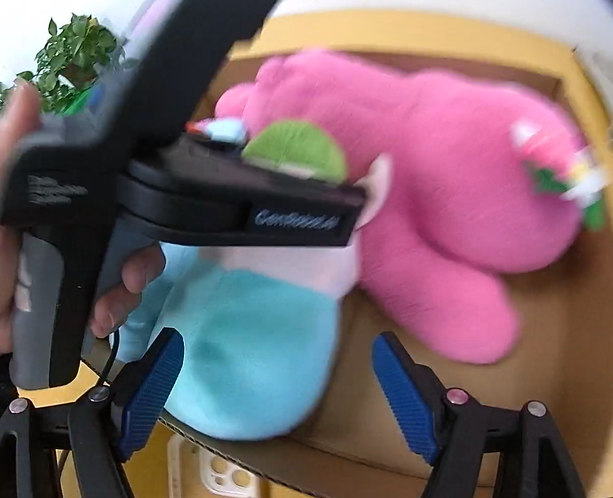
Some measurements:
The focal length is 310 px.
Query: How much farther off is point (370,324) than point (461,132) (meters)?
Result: 0.065
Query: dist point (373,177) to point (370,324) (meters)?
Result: 0.099
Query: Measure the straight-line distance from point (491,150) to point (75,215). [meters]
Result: 0.168
